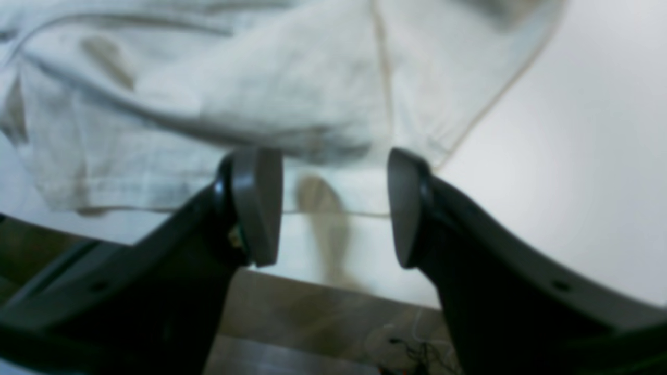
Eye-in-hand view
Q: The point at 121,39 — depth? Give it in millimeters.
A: 146
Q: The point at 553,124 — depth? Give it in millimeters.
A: 153
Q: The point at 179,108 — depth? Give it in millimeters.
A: 151
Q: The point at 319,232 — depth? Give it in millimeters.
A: 182
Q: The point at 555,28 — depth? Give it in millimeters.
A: 136
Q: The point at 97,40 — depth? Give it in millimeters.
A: 144
